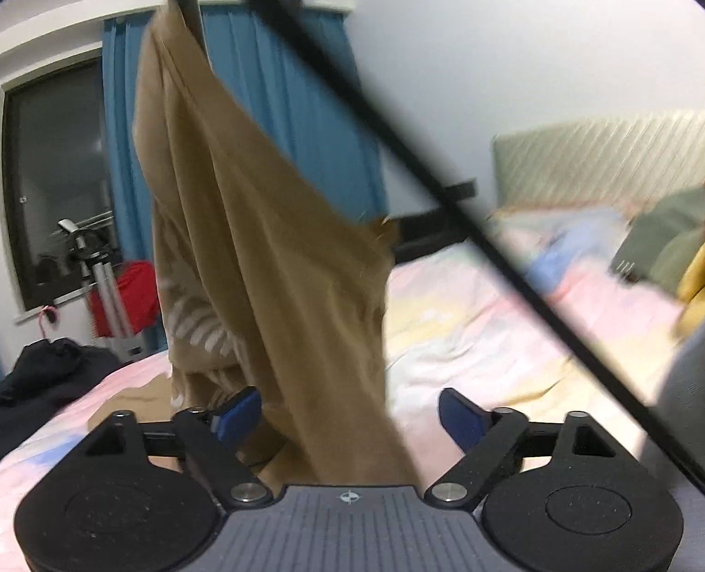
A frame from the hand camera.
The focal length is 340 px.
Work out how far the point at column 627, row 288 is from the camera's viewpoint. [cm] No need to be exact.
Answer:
56 centimeters
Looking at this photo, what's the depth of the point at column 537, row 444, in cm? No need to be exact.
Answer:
8 centimeters
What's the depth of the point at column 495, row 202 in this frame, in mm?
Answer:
1588 millimeters
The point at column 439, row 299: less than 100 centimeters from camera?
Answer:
yes
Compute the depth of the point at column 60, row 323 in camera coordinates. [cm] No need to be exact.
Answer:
127 centimeters
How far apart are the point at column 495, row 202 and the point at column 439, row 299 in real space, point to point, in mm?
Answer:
1059 millimeters
